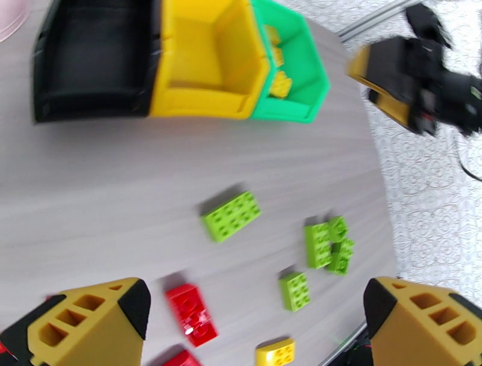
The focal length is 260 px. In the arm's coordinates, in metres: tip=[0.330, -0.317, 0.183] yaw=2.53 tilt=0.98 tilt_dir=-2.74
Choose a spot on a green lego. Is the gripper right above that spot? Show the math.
Green lego: pixel (232, 215)
Going straight down, the gripper lands at: (140, 269)
Error right in the image: about 0.091 m
Error up in the image: about 0.062 m
Image right, in the arm's axes = (cos(yaw), sin(yaw)) = (cos(2.53), sin(2.53)) = (-0.819, 0.574)
Image up, in the arm's axes = (-sin(yaw), cos(yaw)) = (-0.574, -0.819)
Move = error right * image right + error up * image up = 0.091 * (-0.819, 0.574) + 0.062 * (-0.574, -0.819) = (-0.110, 0.001) m
Target = tip + move = (0.330, -0.317) + (-0.110, 0.001) = (0.220, -0.316) m
Distance to move = sqrt((-0.110)^2 + 0.001^2) = 0.110 m
Lined up (within 0.02 m)? 0.110 >= 0.02, so no
